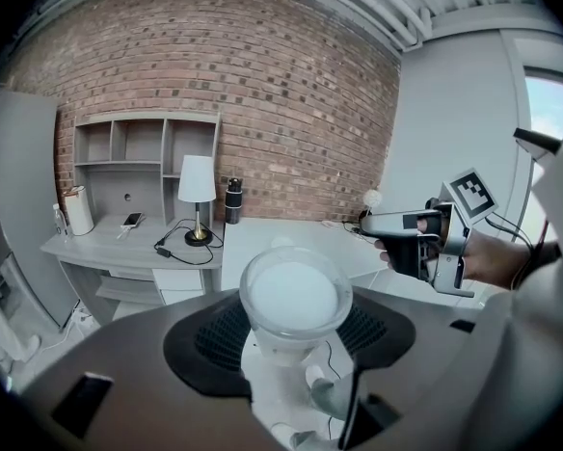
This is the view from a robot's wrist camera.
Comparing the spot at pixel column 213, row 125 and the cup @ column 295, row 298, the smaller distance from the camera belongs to the cup @ column 295, row 298.
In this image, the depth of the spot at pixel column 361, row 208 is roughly 124.0cm.
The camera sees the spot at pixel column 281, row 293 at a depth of 7.6cm.
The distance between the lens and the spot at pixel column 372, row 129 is 92.5cm.
